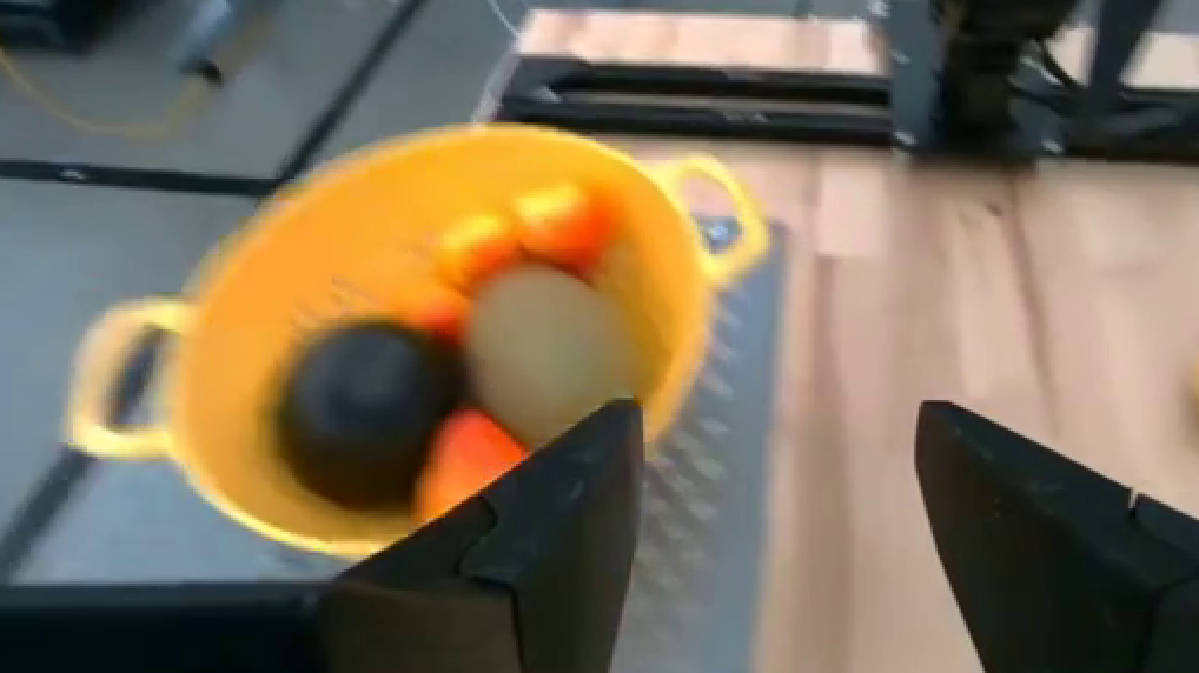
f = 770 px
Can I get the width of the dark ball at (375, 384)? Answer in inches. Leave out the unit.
1.8
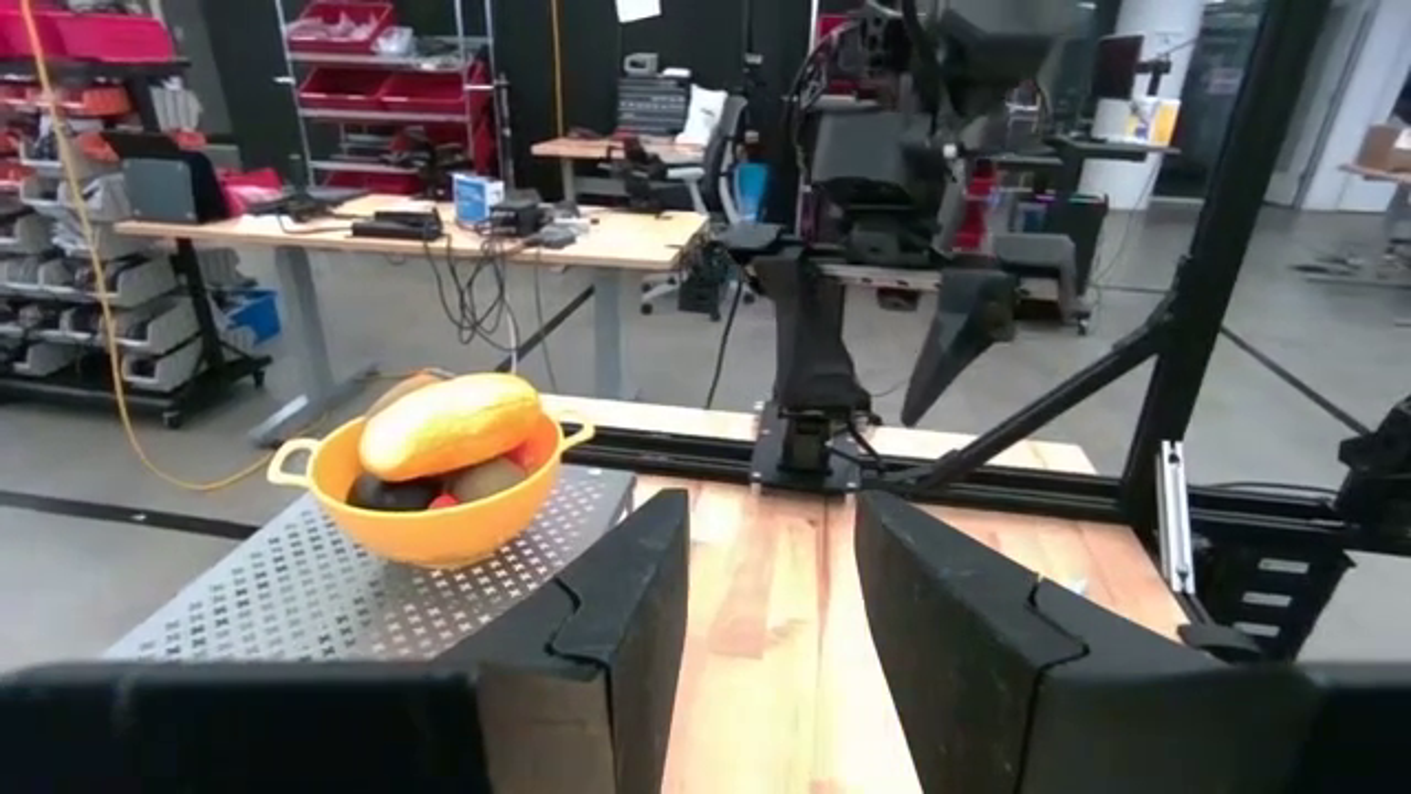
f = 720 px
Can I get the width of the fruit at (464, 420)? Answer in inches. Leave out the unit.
2.0
